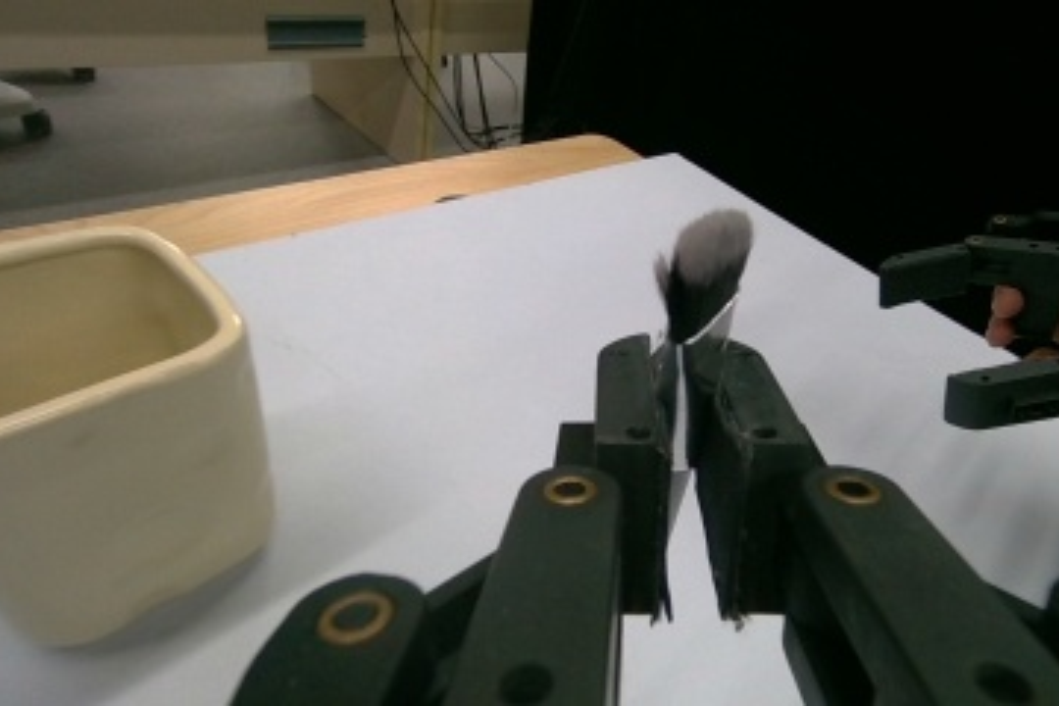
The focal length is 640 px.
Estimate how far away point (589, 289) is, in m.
0.440
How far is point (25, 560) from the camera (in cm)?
17.3
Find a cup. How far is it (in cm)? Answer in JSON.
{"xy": [104, 428], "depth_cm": 16.4}
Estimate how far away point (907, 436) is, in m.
0.398
